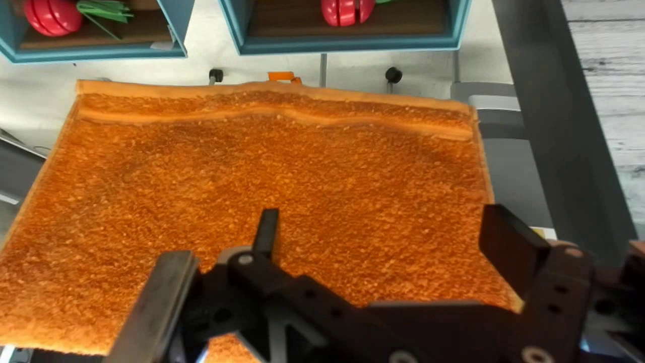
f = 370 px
Prompt: I want the one farther from the camera, the point at <613, 256> or the point at <178, 80>.
Response: point at <178, 80>

Prompt: I'd like to know which is nearer the camera: the point at <485, 234> or the point at <267, 24>.
Response: point at <485, 234>

Prompt: what is distance between the point at <178, 80> and the point at <26, 35>
In cm, please.
Response: 112.4

Prompt: Let me know how far beyond the point at <345, 335> the point at <26, 35> sits along the viewing direction. In cm, please.
Response: 42.4

Prompt: Distance from camera to the point at <471, 346>: does it exceed 20 centimetres? Return a boolean.
Response: false

Prompt: What's the 3D distance the point at <267, 24> to the point at <613, 256>, in cm?
Response: 41.9

